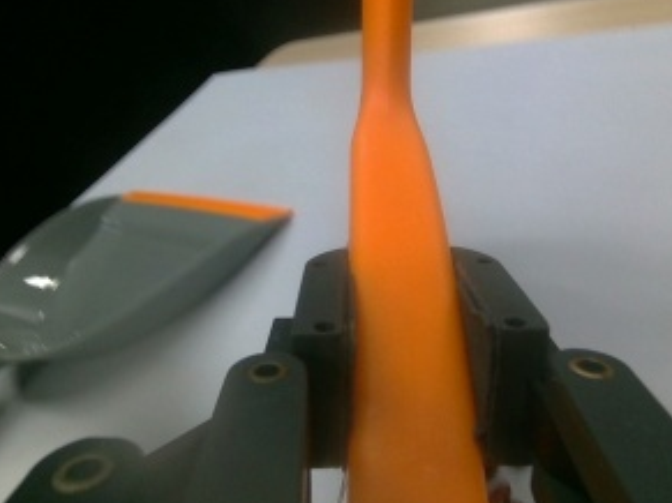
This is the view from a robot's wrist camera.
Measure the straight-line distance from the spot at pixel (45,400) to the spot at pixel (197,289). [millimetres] 99 mm.
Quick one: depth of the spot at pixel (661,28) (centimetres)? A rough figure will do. 27 cm.
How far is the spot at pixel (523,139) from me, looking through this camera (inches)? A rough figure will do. 10 in.
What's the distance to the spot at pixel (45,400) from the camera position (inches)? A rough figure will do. 10 in.
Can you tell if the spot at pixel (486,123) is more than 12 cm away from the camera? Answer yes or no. Yes.
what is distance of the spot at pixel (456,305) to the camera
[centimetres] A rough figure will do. 9 cm.
